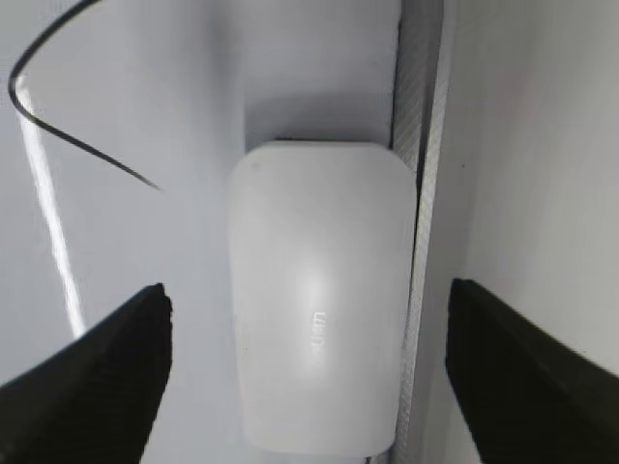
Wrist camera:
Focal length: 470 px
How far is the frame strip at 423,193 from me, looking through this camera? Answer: About 182 mm.
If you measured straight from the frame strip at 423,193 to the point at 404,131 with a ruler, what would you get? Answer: About 28 mm.
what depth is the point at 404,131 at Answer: About 167 mm.
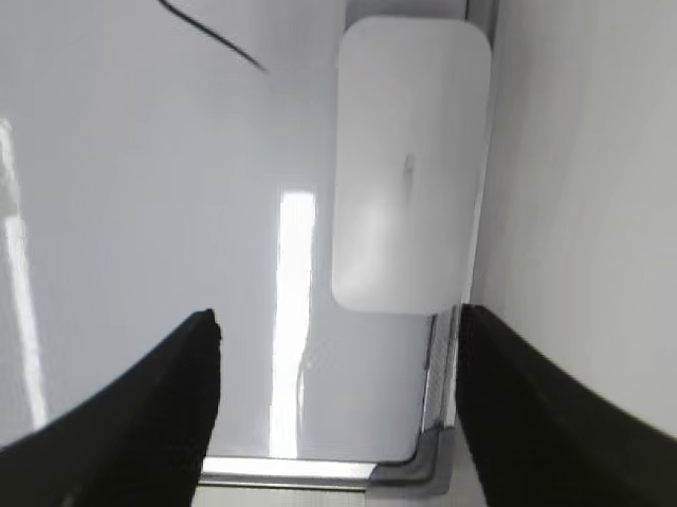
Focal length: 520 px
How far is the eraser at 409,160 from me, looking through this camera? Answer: About 227 mm.
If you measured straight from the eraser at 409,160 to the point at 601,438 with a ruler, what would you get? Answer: About 168 mm.
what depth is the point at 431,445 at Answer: About 285 mm.
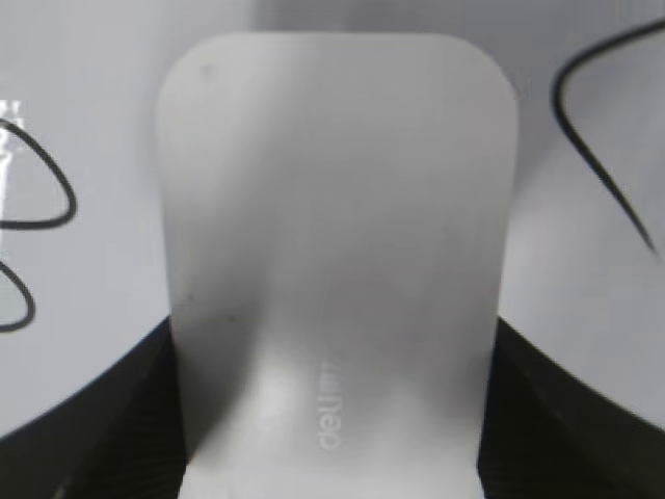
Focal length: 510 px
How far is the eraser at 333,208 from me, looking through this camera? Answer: About 91 mm.
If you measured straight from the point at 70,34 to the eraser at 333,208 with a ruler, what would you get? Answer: About 102 mm.
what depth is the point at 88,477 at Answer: About 63 mm.
